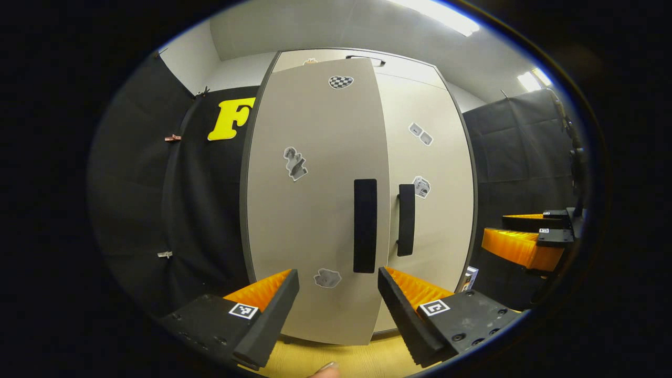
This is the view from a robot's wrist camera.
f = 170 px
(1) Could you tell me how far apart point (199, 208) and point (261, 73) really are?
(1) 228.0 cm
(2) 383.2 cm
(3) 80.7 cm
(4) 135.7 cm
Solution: 4
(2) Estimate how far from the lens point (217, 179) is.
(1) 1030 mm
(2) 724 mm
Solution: 2
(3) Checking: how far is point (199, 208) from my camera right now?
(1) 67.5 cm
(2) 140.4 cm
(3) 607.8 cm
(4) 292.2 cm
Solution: 1
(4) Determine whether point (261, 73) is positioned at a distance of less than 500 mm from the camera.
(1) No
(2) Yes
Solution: 1
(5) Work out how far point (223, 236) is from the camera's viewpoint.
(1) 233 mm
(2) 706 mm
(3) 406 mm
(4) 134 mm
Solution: 2
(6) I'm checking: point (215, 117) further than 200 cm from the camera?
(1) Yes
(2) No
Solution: 2
